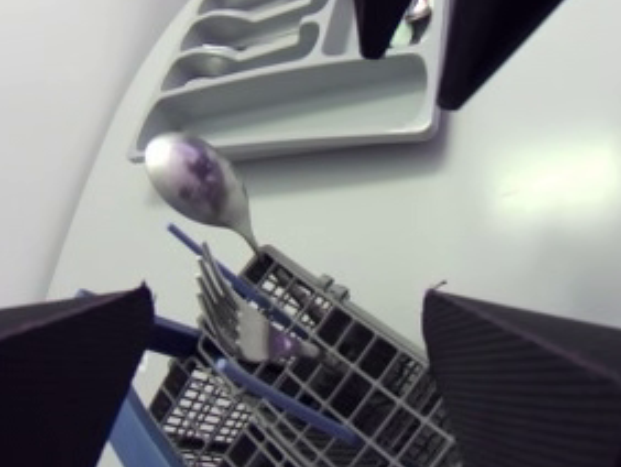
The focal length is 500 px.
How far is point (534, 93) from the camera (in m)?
0.36
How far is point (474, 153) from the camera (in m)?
0.37
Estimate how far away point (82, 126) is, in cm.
74.4
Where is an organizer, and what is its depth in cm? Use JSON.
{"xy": [274, 89], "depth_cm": 50.8}
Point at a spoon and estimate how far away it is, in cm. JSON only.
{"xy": [197, 179], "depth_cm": 24.6}
